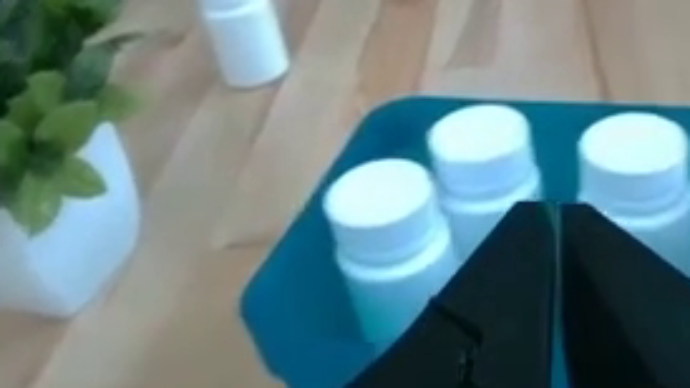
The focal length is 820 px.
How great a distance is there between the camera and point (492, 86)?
444 mm

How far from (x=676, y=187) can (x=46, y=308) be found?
0.263 m

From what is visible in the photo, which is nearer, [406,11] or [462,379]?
[462,379]

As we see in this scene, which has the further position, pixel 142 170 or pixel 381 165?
pixel 142 170

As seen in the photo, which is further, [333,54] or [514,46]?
[333,54]

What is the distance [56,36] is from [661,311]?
1.018 ft

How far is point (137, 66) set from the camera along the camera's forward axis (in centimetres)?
56.3

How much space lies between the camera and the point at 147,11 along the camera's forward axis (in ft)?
2.098

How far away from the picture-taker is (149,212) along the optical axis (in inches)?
16.77

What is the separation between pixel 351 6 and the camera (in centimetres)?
57.0

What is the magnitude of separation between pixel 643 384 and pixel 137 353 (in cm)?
30.5

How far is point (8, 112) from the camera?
1.033 ft

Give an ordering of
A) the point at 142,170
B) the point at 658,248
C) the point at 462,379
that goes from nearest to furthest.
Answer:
the point at 462,379
the point at 658,248
the point at 142,170

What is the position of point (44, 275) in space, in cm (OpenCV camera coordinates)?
(-11.7, 3.1, 35.9)

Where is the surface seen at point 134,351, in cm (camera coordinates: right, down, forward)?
(-8.0, 6.1, 35.1)

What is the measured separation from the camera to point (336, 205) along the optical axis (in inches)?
10.82

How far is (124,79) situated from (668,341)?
1.710 feet

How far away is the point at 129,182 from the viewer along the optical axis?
0.391 metres

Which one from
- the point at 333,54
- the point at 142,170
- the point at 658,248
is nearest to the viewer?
the point at 658,248

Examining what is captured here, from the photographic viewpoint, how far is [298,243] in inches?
10.88

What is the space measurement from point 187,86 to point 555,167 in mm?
286

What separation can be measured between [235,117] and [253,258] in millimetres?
127

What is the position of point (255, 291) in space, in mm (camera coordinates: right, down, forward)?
(-25, 28, 257)
